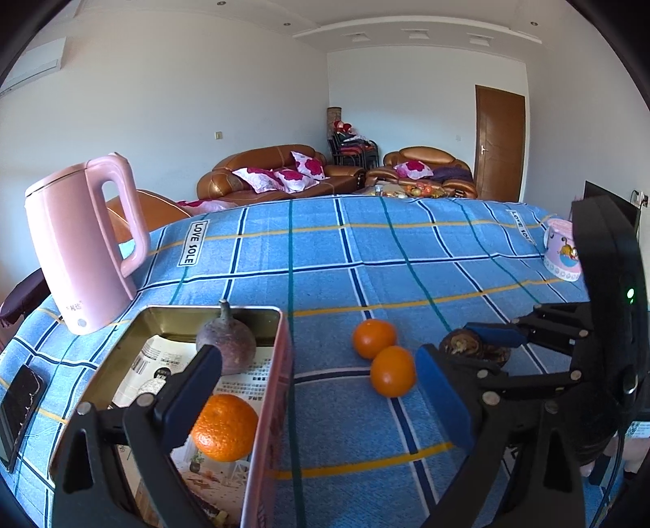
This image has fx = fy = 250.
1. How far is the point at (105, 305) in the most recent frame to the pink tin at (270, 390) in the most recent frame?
0.3 m
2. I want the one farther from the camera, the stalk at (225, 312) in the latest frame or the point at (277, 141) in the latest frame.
the point at (277, 141) in the latest frame
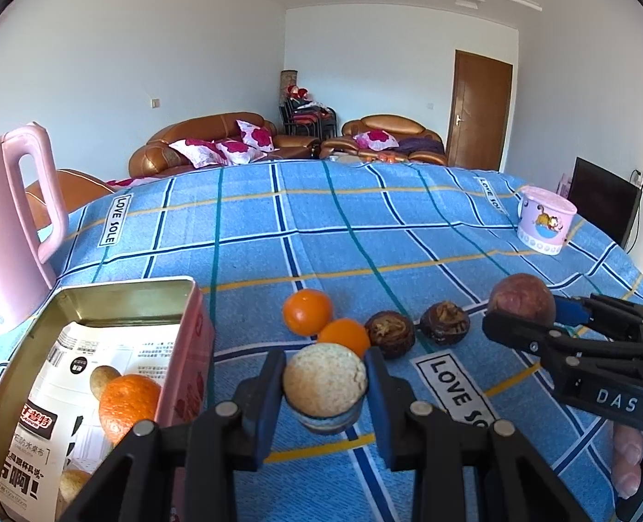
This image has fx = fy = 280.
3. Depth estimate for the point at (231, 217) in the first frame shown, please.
0.4 m
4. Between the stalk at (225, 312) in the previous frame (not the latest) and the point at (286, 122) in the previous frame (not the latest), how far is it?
3.6 m
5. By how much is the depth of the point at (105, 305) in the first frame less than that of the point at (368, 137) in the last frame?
2.9 m
